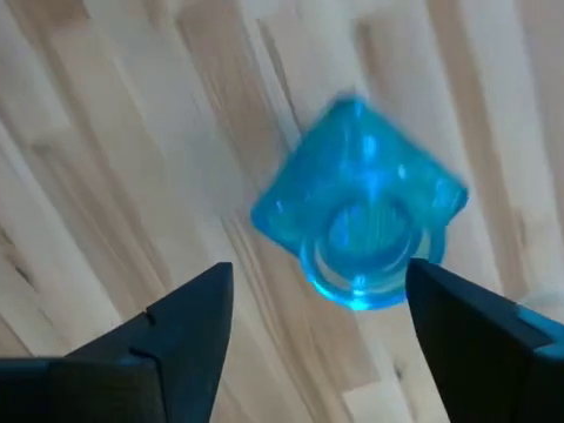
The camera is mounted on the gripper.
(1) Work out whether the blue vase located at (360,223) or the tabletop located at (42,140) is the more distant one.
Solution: The tabletop is the farther one.
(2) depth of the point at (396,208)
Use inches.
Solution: 5.4 in or so.
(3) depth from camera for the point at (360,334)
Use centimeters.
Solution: The point at (360,334) sits about 27.9 cm away.
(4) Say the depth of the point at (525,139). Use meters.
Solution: The point at (525,139) sits about 0.226 m away.
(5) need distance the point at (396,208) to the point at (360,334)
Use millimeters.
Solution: That's roughly 170 mm.
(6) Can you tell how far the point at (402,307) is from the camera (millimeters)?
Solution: Somewhere near 269 mm.
